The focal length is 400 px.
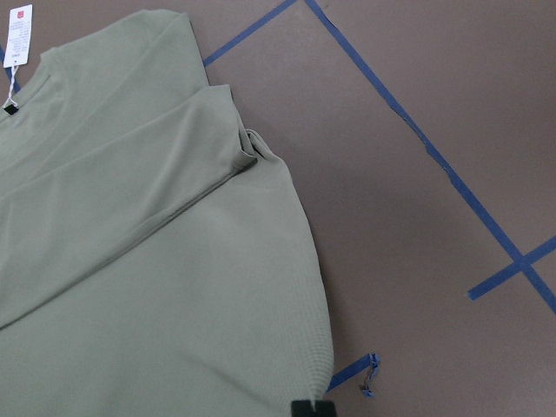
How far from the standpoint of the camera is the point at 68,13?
0.581 metres

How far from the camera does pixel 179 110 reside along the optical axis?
0.500m

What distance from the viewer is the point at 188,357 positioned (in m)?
0.403

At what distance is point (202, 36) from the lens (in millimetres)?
519

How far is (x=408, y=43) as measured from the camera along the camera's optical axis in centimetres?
45.3

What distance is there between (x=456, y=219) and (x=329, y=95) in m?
0.194

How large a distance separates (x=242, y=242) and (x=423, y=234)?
0.614 feet

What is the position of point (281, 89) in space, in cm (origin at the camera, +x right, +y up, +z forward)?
(0.3, 14.1, 47.8)

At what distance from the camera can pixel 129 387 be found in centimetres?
41.3

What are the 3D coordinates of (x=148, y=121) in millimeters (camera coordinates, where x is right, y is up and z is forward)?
(-163, 108, 504)

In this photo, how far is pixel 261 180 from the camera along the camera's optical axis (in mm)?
458

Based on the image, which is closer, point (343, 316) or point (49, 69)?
point (343, 316)

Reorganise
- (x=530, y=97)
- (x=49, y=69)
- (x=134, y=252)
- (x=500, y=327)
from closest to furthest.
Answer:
(x=500, y=327), (x=530, y=97), (x=134, y=252), (x=49, y=69)

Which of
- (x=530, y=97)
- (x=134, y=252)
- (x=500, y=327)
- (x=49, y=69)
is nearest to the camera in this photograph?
(x=500, y=327)

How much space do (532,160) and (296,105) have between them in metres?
0.252

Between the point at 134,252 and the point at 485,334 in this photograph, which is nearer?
the point at 485,334

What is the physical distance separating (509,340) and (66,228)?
1.659 ft

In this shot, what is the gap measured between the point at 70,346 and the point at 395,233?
0.381 m

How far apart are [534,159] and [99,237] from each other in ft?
1.599

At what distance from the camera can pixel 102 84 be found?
0.538 metres

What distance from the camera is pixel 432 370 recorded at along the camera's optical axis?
0.379m

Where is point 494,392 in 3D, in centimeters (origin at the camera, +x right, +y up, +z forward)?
(19.6, -16.9, 36.4)

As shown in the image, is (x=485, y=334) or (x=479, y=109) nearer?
(x=485, y=334)
